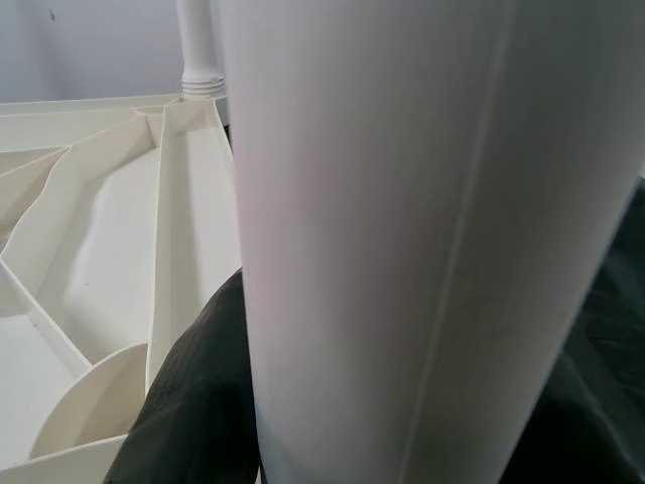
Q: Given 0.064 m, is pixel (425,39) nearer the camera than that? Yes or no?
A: Yes
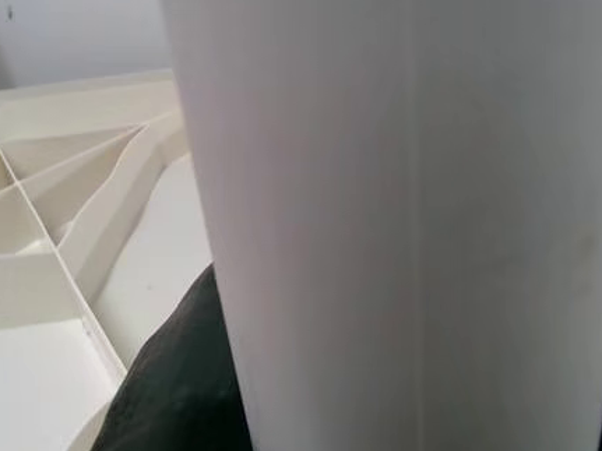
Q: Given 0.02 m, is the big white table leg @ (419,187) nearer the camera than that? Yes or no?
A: No
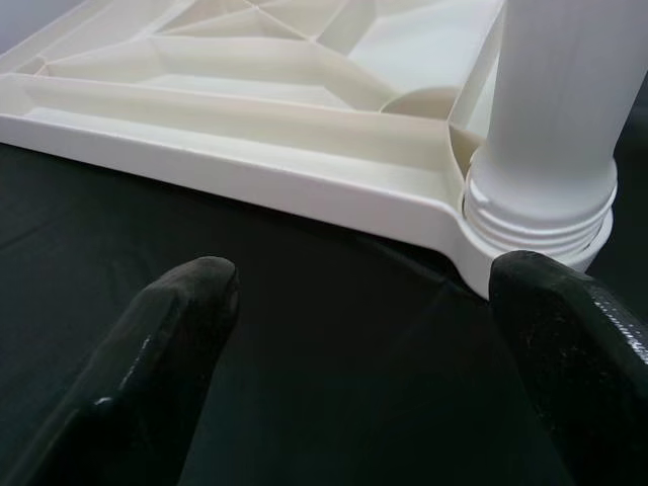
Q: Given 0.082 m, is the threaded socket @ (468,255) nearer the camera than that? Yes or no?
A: No
